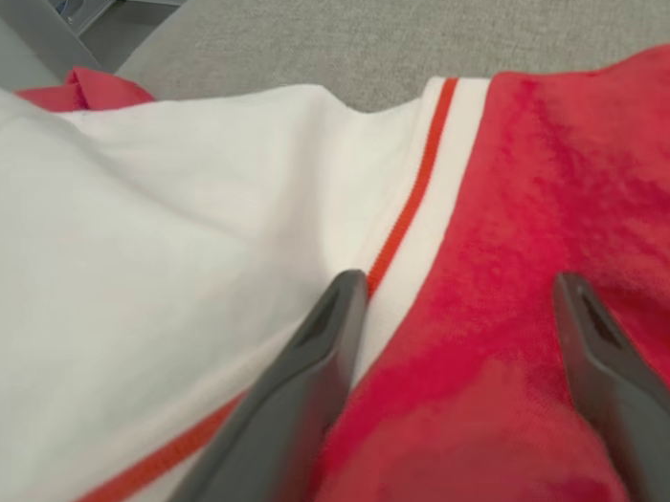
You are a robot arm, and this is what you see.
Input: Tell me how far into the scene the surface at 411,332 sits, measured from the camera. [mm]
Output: 95
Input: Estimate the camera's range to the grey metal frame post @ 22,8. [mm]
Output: 507
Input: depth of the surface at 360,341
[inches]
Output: 3.8
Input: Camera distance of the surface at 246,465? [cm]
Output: 6.6
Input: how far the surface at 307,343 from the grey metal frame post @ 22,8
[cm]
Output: 56.8
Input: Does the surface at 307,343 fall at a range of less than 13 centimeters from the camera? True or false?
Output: true
